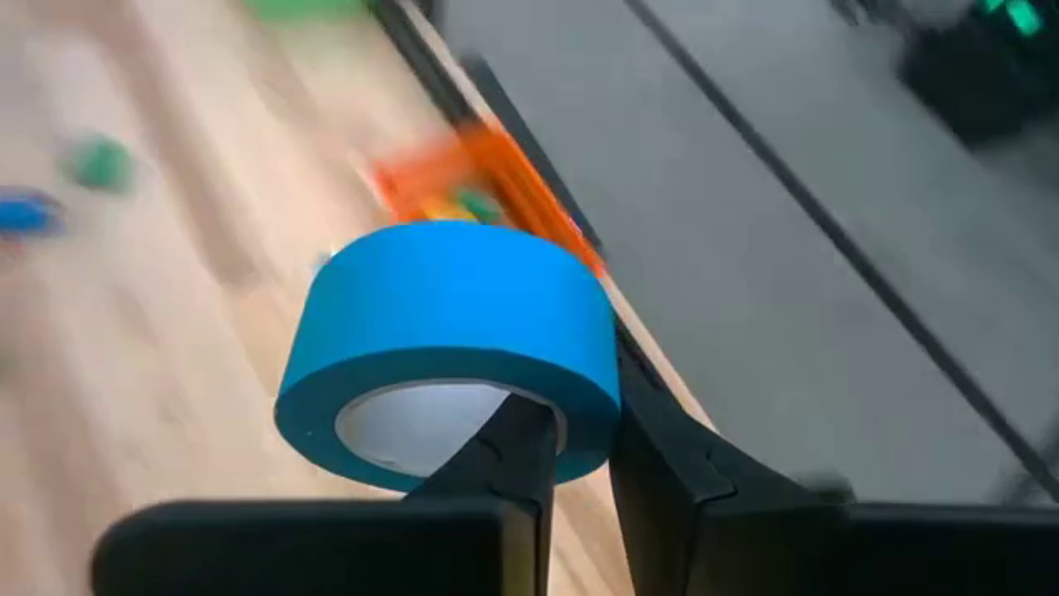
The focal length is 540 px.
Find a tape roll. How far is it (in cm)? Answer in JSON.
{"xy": [457, 315], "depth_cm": 7.6}
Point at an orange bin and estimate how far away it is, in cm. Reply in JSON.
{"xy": [475, 158], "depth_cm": 42.8}
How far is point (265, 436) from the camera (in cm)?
34.5
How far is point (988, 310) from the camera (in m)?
1.772
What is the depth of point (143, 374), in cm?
34.3
